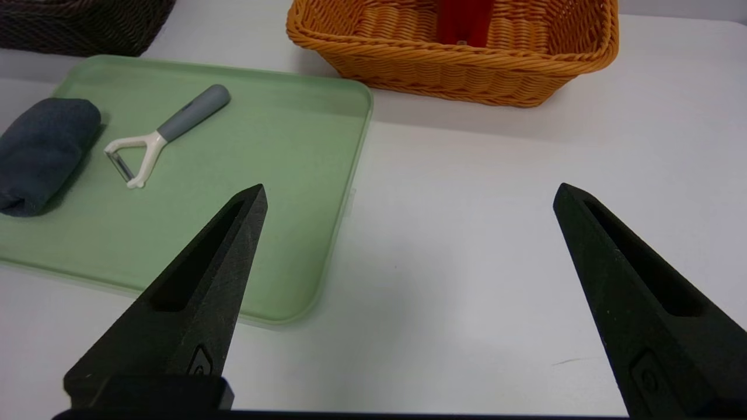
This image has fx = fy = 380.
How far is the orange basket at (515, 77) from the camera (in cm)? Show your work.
True size ≈ 25.6 cm
Edge pixels: (319, 53), (617, 53)
Size in the image = 617 − 319 = 298 px
Distance from the camera = focal length × true size / size in the image = 380 × 25.6 / 298 = 32.6 cm
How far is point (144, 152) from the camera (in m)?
0.41
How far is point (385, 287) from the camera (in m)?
0.32
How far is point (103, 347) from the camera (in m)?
0.07
